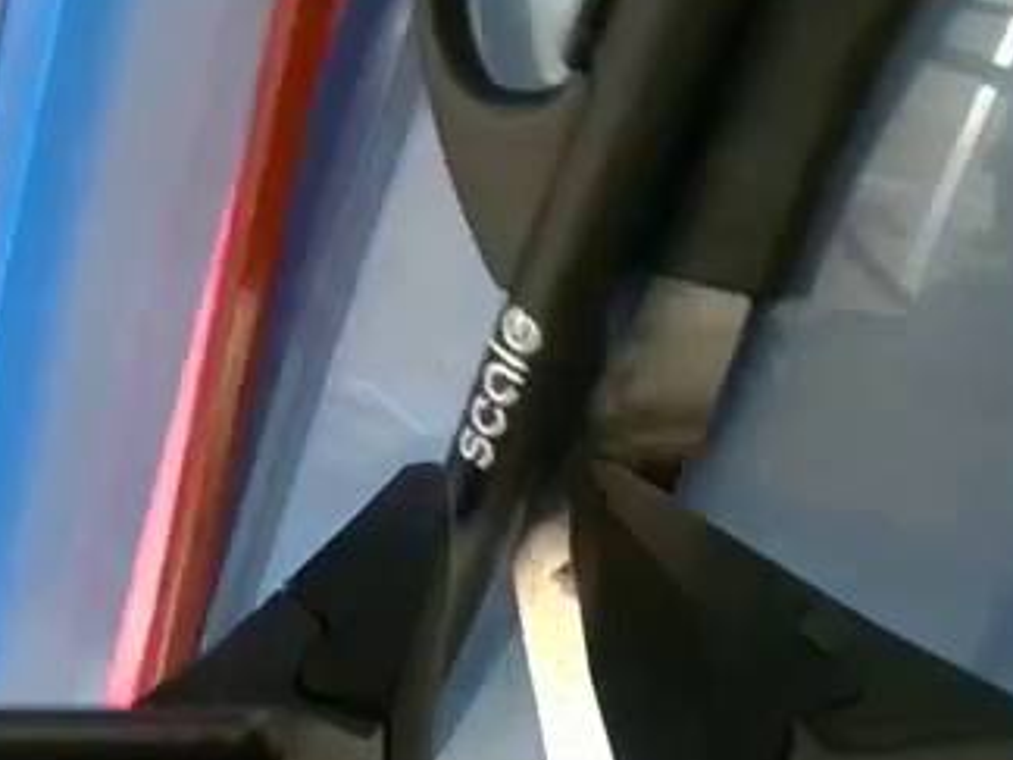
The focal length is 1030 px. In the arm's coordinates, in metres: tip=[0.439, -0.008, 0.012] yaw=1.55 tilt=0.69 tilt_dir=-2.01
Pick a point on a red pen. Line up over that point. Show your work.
Red pen: pixel (254, 295)
Spot straight below the gripper: (510, 501)
Gap right in the picture ≈ -0.042 m
Gap up in the picture ≈ 0.020 m
Picture right, in the arm's axes = (cos(yaw), sin(yaw)) = (cos(1.55), sin(1.55)) = (0.021, 1.000)
Picture up, in the arm's axes = (-sin(yaw), cos(yaw)) = (-1.000, 0.021)
Move = gap right × picture right + gap up × picture up = -0.042 × (0.021, 1.000) + 0.020 × (-1.000, 0.021) = (-0.021, -0.042) m
New position = tip + move = (0.439, -0.008) + (-0.021, -0.042) = (0.418, -0.050) m
Distance to move = √((-0.021)² + (-0.042)²) = 0.047 m
Lined up before moving (within 0.02 m)? 0.047 ≥ 0.02, so no
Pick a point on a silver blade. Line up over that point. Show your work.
Silver blade: pixel (570, 717)
Spot straight below the gripper: (510, 501)
Gap right in the picture ≈ 0.005 m
Gap up in the picture ≈ -0.026 m
Picture right, in the arm's axes = (cos(yaw), sin(yaw)) = (cos(1.55), sin(1.55)) = (0.021, 1.000)
Picture up, in the arm's axes = (-sin(yaw), cos(yaw)) = (-1.000, 0.021)
Move = gap right × picture right + gap up × picture up = 0.005 × (0.021, 1.000) + (-0.026) × (-1.000, 0.021) = (0.026, 0.004) m
New position = tip + move = (0.439, -0.008) + (0.026, 0.004) = (0.465, -0.004) m
Distance to move = √(0.026² + 0.004²) = 0.026 m
Lined up before moving (within 0.02 m)? 0.026 ≥ 0.02, so no
